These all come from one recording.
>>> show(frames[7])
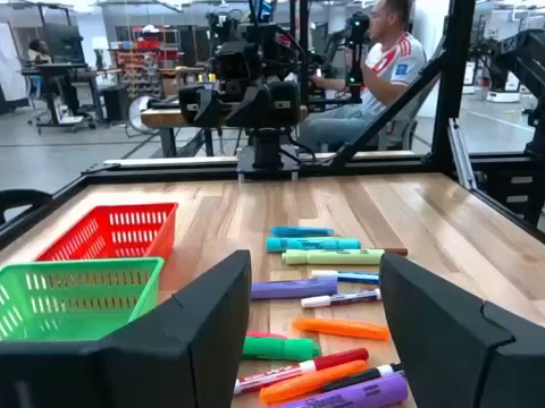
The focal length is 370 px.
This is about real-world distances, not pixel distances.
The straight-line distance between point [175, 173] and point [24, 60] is 5.145 meters.
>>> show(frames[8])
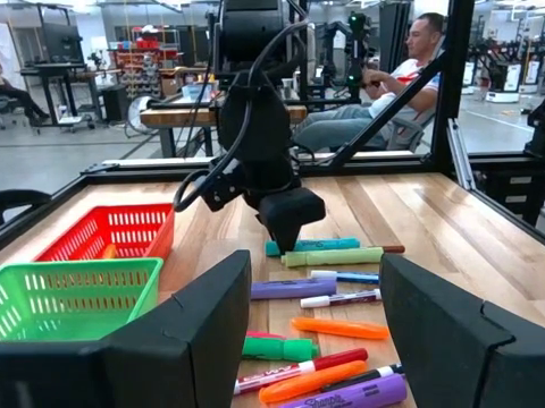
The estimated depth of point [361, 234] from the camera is 0.519 meters.
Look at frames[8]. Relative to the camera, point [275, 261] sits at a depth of 0.459 meters.
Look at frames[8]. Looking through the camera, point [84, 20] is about 4.385 meters away.
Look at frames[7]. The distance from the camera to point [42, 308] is 0.368 meters.
